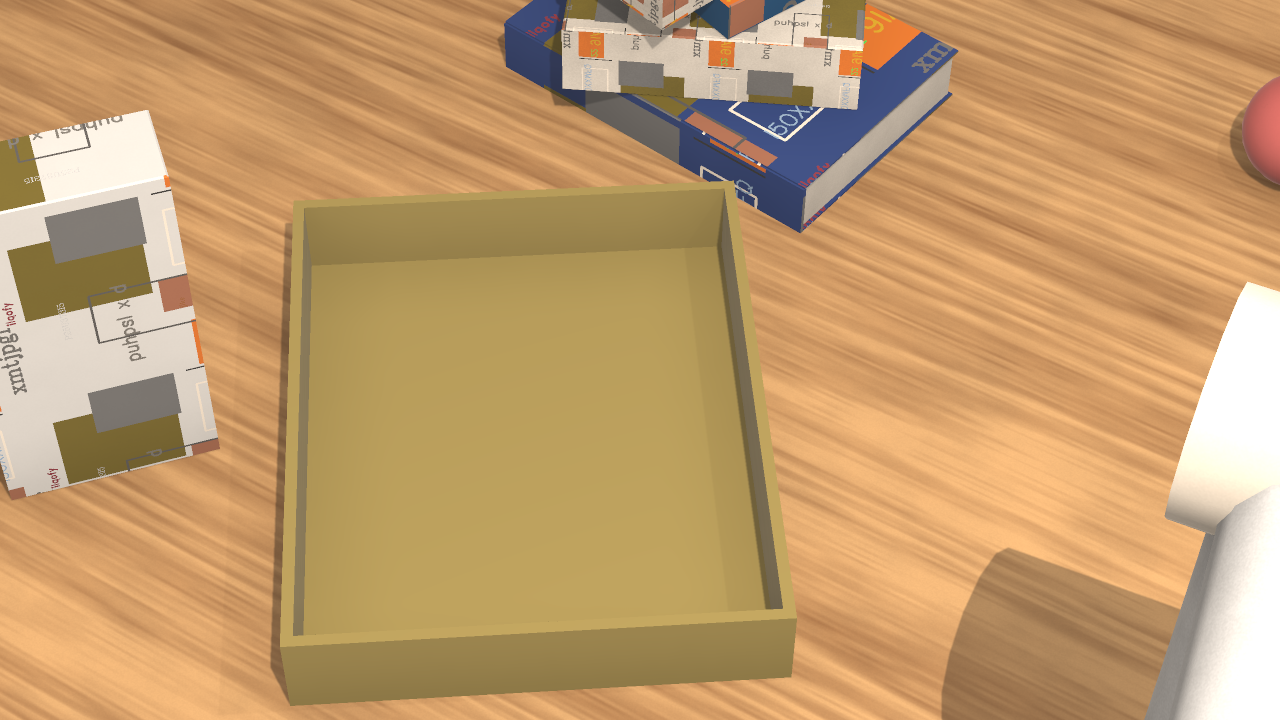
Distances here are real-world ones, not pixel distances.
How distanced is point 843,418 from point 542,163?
0.21 m

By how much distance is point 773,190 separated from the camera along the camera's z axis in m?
1.15

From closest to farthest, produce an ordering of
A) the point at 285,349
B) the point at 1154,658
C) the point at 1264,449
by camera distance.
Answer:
the point at 1264,449
the point at 1154,658
the point at 285,349

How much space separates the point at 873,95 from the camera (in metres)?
1.18

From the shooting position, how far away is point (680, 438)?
106.9 centimetres

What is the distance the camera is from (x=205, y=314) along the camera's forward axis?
112.1 centimetres

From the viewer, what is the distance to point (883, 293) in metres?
1.13

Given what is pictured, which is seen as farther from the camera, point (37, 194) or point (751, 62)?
point (751, 62)

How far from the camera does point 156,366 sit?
101.6cm

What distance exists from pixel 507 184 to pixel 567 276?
0.236 ft

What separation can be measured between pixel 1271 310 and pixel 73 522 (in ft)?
1.91

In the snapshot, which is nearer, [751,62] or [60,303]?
[60,303]

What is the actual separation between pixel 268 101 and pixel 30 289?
28.3 cm

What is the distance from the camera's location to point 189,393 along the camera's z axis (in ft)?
3.39

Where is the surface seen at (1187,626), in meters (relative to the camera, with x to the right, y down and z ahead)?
(0.151, 0.074, 0.667)

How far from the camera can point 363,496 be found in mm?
1046

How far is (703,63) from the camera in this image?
1161 millimetres

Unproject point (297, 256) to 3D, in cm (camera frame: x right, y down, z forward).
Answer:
(-15.4, -4.7, 108.9)

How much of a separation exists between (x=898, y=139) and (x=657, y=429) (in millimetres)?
227

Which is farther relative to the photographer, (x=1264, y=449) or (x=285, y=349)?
(x=285, y=349)

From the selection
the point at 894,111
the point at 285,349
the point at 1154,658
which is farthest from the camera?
the point at 894,111

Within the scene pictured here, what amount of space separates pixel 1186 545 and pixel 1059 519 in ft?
0.18

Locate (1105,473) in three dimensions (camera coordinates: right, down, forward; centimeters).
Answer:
(20.5, 5.0, 106.2)
